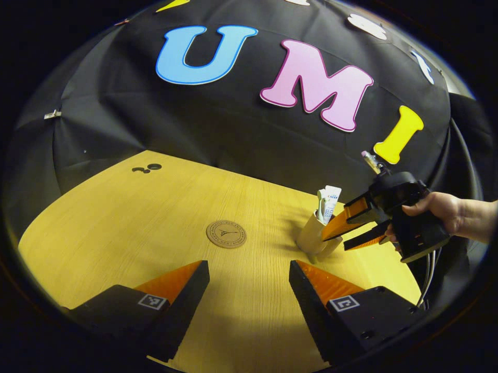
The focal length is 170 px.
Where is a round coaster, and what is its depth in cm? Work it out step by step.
Pixel: (226, 234)
Opposite edges: (206, 234), (246, 234)
Span in the image = 246 - 206 = 40 px
Real span ≈ 8.8 cm
Distance = focal length × real span / span in the image = 170 × 8.8 / 40 = 37.4 cm
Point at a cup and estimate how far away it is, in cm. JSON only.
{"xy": [308, 236], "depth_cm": 35.1}
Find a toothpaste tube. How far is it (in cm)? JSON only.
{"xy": [329, 202], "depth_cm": 35.9}
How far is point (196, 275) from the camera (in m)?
0.112
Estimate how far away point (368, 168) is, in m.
0.574
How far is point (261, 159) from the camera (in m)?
0.607
